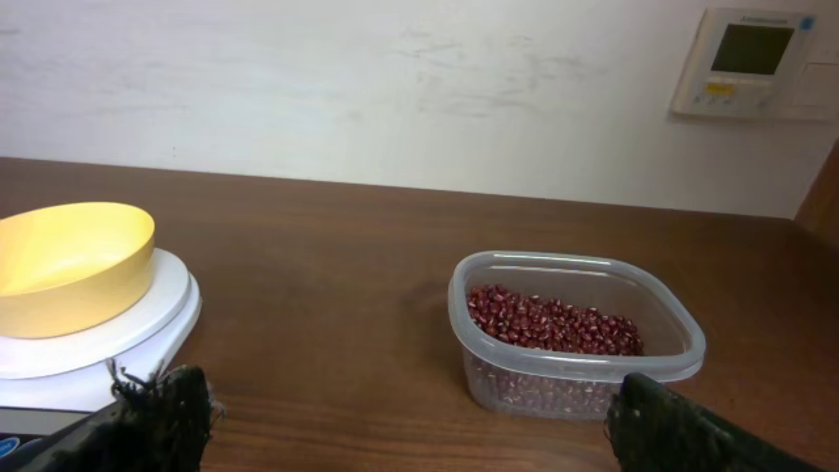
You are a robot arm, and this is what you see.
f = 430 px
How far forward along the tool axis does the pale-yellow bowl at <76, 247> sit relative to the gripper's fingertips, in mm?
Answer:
roughly 223 mm
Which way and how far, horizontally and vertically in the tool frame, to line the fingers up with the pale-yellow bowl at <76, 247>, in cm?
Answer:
left: 26.8 cm; down: 7.5 cm
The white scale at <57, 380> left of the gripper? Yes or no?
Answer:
yes
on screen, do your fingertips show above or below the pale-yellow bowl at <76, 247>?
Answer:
below
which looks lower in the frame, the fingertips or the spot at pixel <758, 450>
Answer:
the spot at pixel <758, 450>
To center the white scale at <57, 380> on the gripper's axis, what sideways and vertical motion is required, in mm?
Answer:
left: 225 mm; down: 121 mm
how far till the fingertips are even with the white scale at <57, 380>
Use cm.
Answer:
roughly 12.8 cm
